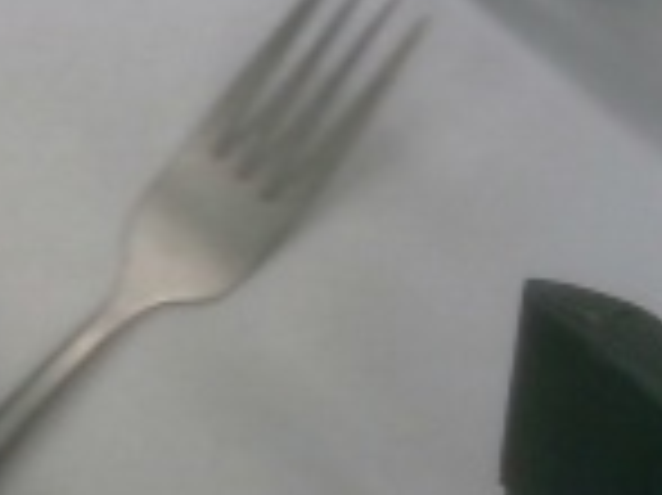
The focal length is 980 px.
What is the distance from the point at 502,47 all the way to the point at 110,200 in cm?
7.4

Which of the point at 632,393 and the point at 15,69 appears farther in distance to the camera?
the point at 15,69

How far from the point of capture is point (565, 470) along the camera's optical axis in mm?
94

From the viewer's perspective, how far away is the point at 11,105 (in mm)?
173

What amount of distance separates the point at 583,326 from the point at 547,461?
1.4 cm

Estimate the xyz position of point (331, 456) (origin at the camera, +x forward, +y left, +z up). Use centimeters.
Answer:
(16.6, 0.1, -3.5)

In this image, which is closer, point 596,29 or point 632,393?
point 632,393

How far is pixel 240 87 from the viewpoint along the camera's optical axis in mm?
176

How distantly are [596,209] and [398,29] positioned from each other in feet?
0.152

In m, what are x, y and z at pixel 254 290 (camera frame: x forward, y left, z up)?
(0.170, 0.014, -0.007)

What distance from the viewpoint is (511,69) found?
0.591 feet

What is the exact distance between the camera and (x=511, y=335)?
17.2 centimetres

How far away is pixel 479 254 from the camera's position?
0.174 m

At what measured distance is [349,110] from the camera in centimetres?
17.7

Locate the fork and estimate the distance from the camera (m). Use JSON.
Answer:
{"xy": [267, 164], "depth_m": 0.172}

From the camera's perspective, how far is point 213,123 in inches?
6.82

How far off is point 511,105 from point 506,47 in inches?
0.42

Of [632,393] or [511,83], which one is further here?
[511,83]
